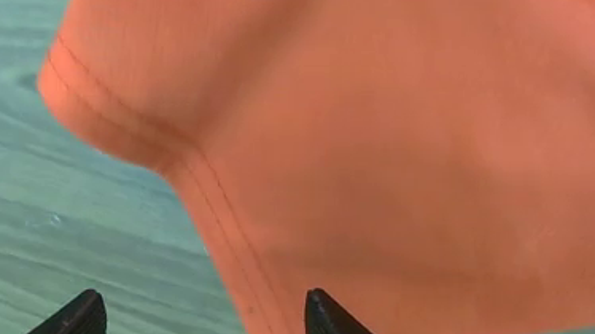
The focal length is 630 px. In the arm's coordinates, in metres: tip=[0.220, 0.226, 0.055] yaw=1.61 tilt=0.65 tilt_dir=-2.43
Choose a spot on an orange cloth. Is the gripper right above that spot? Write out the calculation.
Orange cloth: at (419, 67)
Where the gripper would land: (268, 238)
Gap right in the picture ≈ 0.039 m
Gap up in the picture ≈ 0.053 m
Picture right, in the arm's axes = (cos(yaw), sin(yaw)) = (cos(1.61), sin(1.61)) = (-0.039, 0.999)
Picture up, in the arm's axes = (-sin(yaw), cos(yaw)) = (-0.999, -0.039)
Move = gap right * picture right + gap up * picture up = 0.039 * (-0.039, 0.999) + 0.053 * (-0.999, -0.039) = (-0.054, 0.037) m
New position = tip + move = (0.220, 0.226) + (-0.054, 0.037) = (0.166, 0.263) m
Distance to move = sqrt((-0.054)^2 + 0.037^2) = 0.065 m
Lined up (within 0.02 m)? 0.065 >= 0.02, so no
